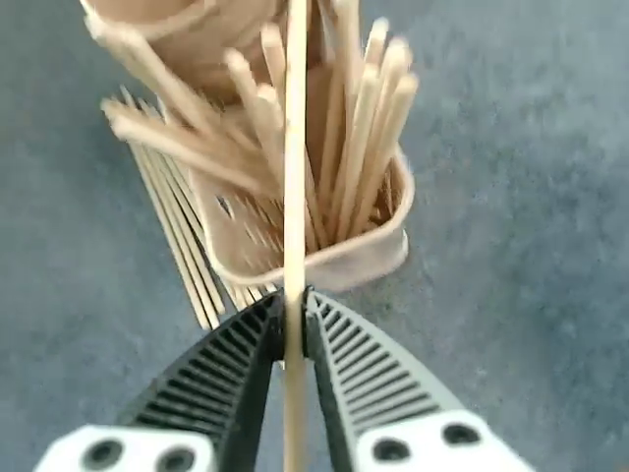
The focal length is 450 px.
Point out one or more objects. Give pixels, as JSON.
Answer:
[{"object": "cup", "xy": [187, 29]}]

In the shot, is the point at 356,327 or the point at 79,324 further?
the point at 79,324

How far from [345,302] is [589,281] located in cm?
15.9

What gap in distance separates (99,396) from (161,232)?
0.123m

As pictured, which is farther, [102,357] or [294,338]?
[102,357]

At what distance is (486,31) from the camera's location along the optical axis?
12.48 inches

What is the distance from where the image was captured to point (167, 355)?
1.035 feet

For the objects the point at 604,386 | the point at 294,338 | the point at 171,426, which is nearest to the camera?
the point at 171,426

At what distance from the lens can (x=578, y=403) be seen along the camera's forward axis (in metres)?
0.287

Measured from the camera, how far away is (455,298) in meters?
0.299

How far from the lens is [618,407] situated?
11.21 inches

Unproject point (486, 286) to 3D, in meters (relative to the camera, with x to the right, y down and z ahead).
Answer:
(0.120, 0.037, 0.298)

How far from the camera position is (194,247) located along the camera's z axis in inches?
12.74

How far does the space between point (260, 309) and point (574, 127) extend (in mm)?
285

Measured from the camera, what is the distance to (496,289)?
0.297 metres

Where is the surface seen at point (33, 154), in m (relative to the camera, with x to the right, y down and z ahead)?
(-0.223, -0.062, 0.369)

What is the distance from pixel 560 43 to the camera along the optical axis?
31.2 cm

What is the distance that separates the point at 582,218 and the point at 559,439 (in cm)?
14.4
